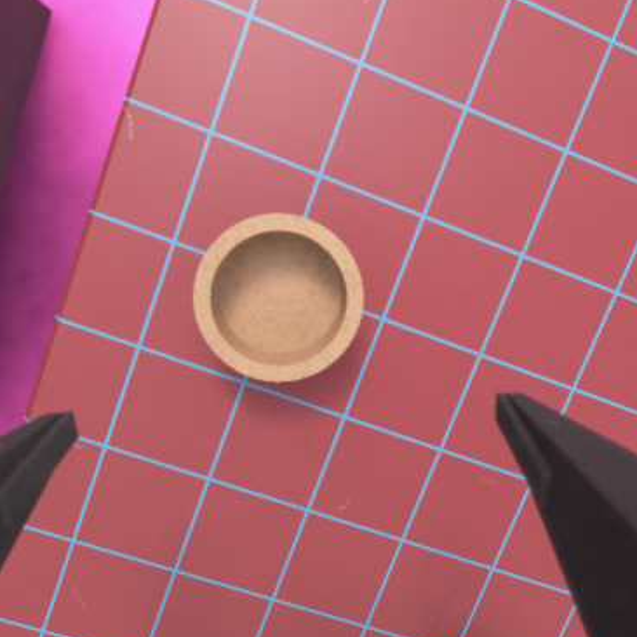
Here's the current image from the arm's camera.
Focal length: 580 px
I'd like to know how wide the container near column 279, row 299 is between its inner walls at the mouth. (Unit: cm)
3
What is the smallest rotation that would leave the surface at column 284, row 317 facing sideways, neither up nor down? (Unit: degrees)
90
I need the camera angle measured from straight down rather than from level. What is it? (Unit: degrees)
10
